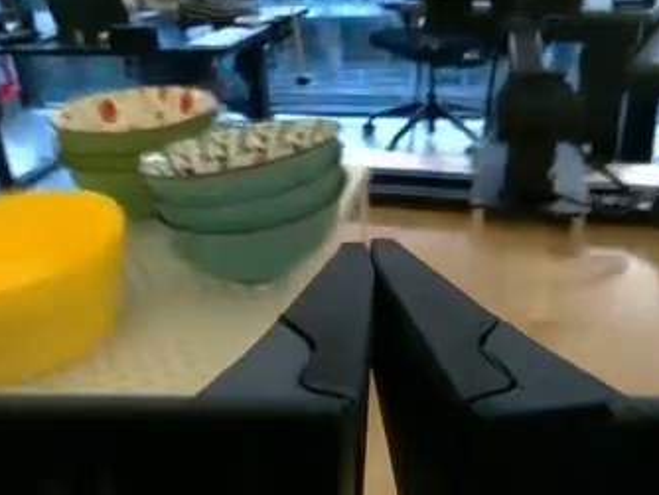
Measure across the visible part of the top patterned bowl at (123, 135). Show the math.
Actual size ≈ 10.7 cm
Edge pixels: (57, 132), (216, 108)
Size in pixels = sqrt((216 - 57)^2 + (132 - 108)^2) = 161 px
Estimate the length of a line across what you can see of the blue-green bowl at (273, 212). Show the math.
Actual size ≈ 9.2 cm
Edge pixels: (167, 224), (336, 190)
Size in pixels = sqrt((336 - 167)^2 + (224 - 190)^2) = 172 px
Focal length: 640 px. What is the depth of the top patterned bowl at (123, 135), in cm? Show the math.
Distance from the camera = focal length * actual size / size in pixels = 640 * 10.7 / 161 = 42.5 cm
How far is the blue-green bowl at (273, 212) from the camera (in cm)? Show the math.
Distance from the camera = focal length * actual size / size in pixels = 640 * 9.2 / 172 = 34.2 cm
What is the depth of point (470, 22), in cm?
56.0
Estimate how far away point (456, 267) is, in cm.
63.8
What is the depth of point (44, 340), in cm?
30.1
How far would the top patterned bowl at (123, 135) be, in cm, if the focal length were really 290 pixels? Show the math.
Distance from the camera = focal length * actual size / size in pixels = 290 * 10.7 / 161 = 19.3 cm
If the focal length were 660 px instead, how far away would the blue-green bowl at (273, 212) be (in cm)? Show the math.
Distance from the camera = focal length * actual size / size in pixels = 660 * 9.2 / 172 = 35.3 cm
